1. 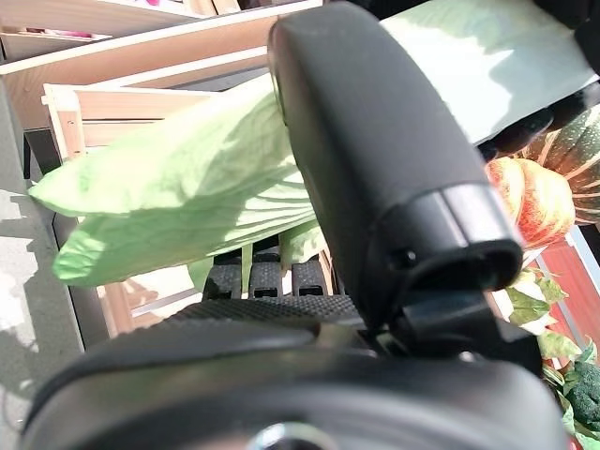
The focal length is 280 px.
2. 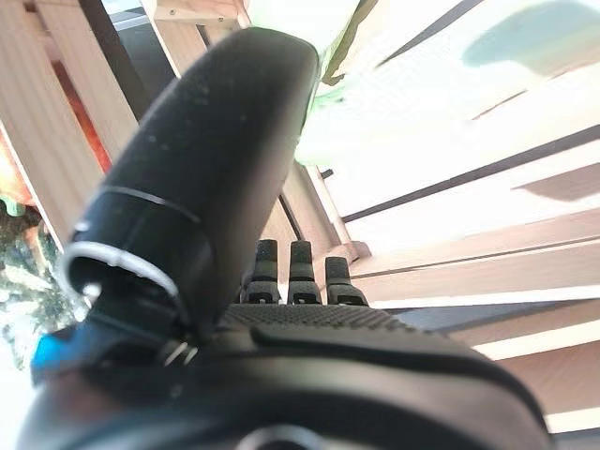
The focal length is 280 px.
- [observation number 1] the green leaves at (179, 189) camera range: 10.9 centimetres
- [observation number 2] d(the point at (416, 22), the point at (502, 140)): 13.5 centimetres
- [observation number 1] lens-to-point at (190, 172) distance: 10.8 centimetres
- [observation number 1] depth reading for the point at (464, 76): 11.1 centimetres
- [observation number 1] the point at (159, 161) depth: 11.0 centimetres
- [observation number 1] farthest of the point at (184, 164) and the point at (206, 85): the point at (206, 85)
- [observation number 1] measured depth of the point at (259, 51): 48.9 centimetres
